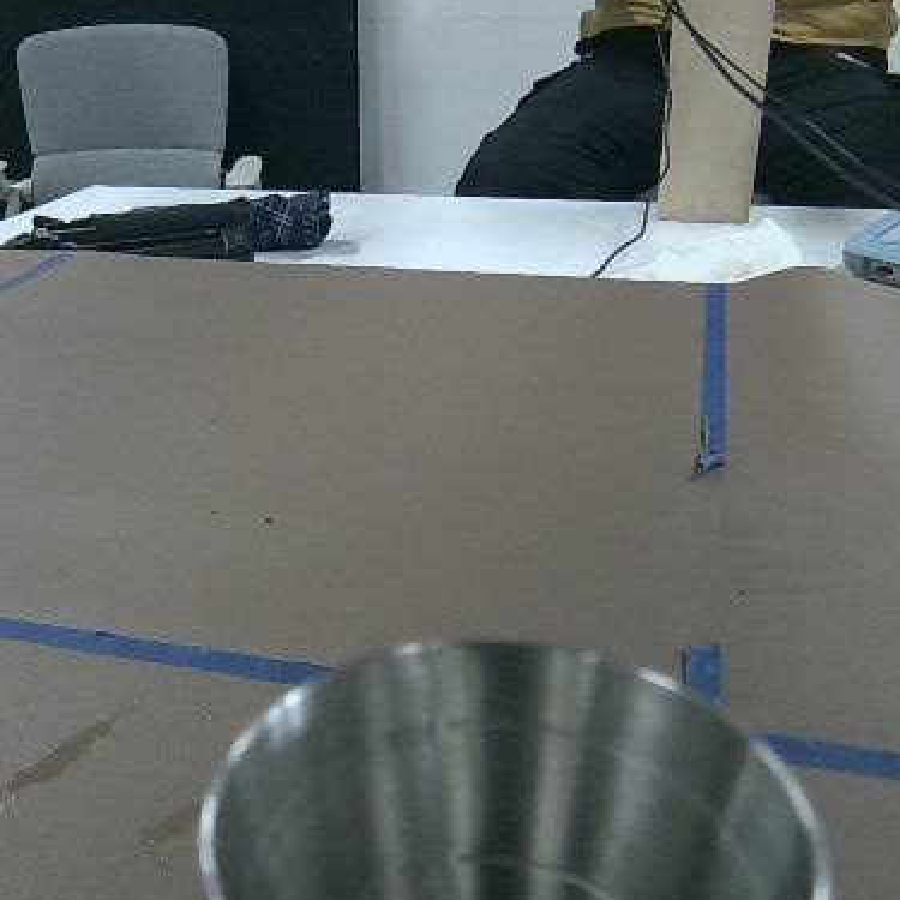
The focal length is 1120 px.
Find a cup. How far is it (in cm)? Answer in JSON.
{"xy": [514, 853], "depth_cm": 14.9}
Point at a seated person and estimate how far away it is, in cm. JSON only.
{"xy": [822, 114], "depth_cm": 135.8}
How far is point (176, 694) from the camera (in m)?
0.30
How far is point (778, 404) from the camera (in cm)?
46.4
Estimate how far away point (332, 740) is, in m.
0.14
